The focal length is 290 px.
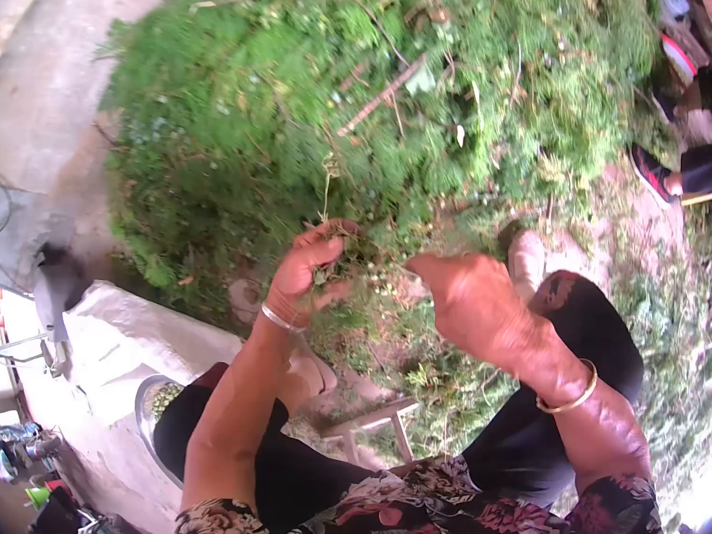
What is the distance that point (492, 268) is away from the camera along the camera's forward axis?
0.21 metres

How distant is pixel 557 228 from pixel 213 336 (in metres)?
0.91

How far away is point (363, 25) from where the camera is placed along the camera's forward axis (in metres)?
0.33

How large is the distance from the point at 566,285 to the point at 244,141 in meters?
0.63

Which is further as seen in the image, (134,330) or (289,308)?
(134,330)

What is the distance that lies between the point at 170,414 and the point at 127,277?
2.486 feet

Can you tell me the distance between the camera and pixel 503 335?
186 mm

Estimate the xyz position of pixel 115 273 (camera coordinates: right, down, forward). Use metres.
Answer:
(-0.914, 0.040, 0.831)

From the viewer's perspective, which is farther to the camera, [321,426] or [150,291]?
[150,291]

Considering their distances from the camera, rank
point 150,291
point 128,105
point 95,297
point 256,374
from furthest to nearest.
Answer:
point 150,291 > point 95,297 > point 128,105 > point 256,374

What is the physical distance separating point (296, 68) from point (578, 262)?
0.78 meters

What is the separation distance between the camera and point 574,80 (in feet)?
1.24

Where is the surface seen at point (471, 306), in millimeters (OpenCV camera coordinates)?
(82, 29, 195)

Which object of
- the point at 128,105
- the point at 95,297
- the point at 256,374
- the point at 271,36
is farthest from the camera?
the point at 95,297

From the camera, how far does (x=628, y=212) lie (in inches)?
21.51

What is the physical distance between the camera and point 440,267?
0.704ft

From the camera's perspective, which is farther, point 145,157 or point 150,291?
point 150,291

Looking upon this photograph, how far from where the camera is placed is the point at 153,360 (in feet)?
1.86

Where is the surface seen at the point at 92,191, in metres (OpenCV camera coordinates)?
(-1.062, -0.281, 0.778)

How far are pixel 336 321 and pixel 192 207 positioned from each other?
46.7 cm

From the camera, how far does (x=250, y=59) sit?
0.42 m

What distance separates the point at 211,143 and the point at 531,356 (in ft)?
2.04

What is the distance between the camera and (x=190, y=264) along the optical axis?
698 millimetres
